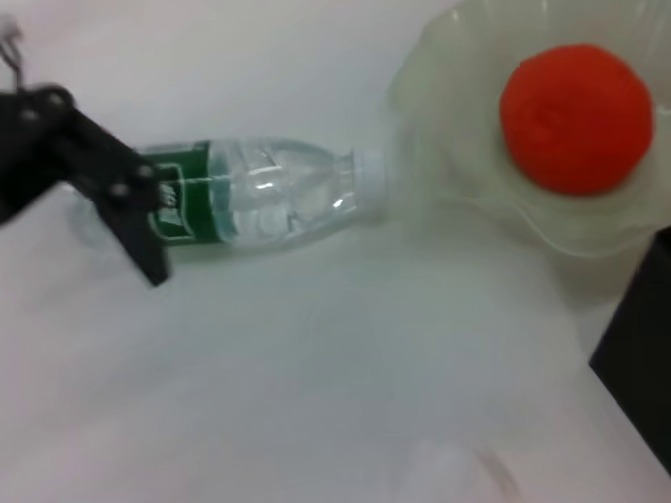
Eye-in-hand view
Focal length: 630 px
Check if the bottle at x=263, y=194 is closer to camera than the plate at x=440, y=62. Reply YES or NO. YES
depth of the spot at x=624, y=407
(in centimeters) 29.2
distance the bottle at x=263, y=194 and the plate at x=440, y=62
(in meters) 0.155
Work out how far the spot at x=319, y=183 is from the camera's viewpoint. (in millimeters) 357
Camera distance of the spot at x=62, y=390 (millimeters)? 328
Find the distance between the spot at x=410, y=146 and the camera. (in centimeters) 39.8
